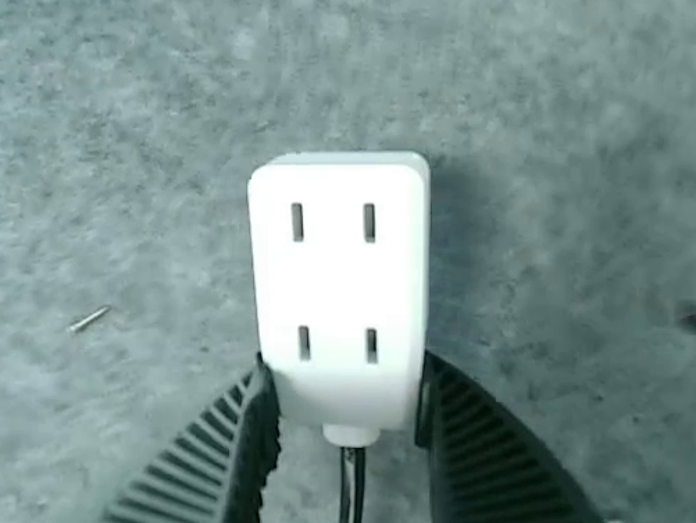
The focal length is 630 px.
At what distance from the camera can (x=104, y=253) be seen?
5.68 inches

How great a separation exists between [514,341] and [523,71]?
0.058 metres

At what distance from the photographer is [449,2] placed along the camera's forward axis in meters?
0.137

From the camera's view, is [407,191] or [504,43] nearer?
[407,191]

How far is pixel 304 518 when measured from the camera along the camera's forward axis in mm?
147

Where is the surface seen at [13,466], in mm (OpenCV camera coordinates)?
(-78, 47, 147)

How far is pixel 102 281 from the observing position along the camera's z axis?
144mm

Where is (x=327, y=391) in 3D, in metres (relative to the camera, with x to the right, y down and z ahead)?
(-0.004, 0.024, 0.117)

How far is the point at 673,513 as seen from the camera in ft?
0.478

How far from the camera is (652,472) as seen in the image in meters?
0.144

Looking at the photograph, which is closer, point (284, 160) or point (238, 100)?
point (284, 160)

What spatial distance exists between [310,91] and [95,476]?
101 millimetres

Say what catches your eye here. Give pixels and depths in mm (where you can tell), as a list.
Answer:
- white outlet block (338, 276): 109 mm
- grey mat (86, 102)

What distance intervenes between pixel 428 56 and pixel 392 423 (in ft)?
0.255

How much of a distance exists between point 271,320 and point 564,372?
6.9 cm

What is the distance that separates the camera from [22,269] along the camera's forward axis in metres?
0.145

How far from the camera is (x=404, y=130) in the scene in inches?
5.45
